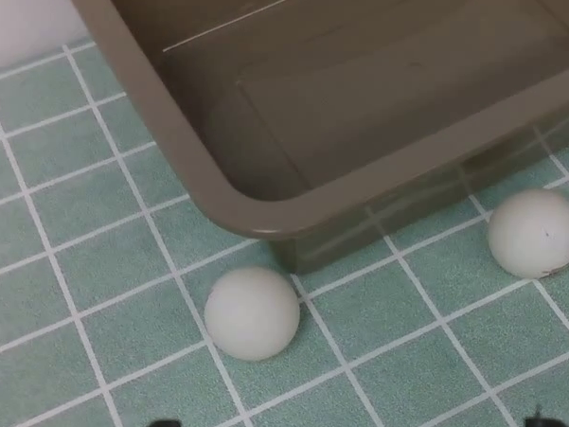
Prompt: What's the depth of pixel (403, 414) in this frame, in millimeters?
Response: Its depth is about 344 millimeters.

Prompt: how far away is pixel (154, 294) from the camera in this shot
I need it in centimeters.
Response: Somewhere near 38.7 centimeters.

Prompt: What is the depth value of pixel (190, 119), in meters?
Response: 0.445 meters from the camera.

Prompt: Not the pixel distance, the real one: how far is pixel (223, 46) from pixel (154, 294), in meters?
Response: Around 0.157 meters, point to point.

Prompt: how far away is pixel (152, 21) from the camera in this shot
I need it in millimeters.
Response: It's 463 millimeters away.

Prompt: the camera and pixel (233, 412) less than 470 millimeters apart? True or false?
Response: true

